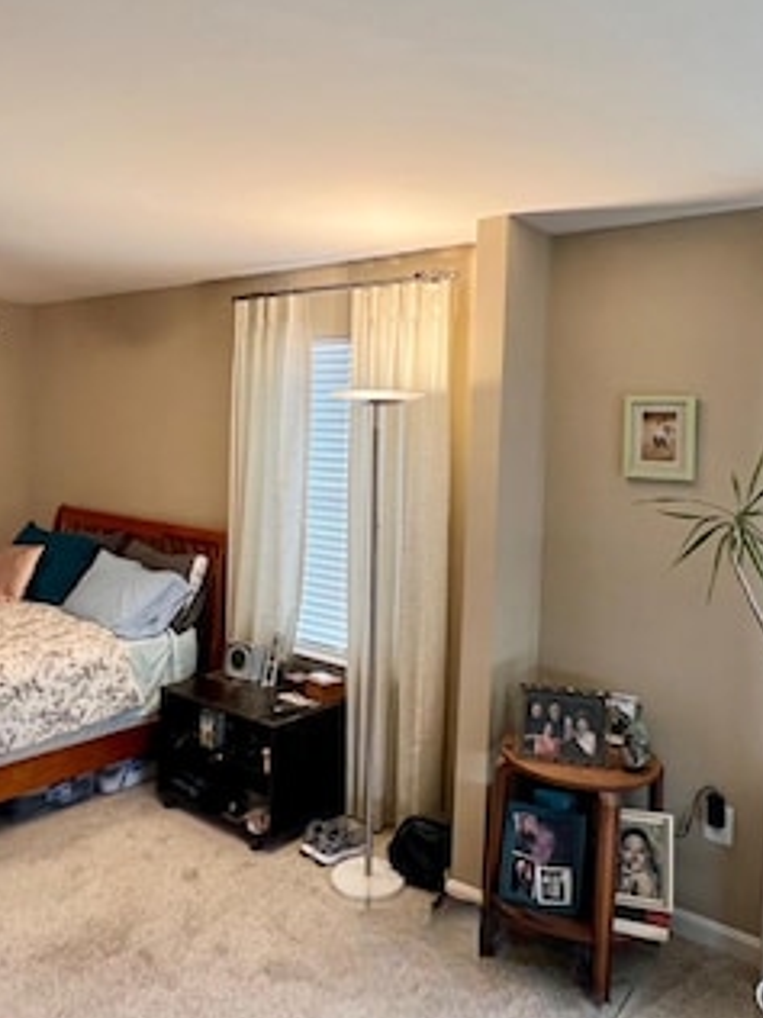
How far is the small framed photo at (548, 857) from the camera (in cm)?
260.0
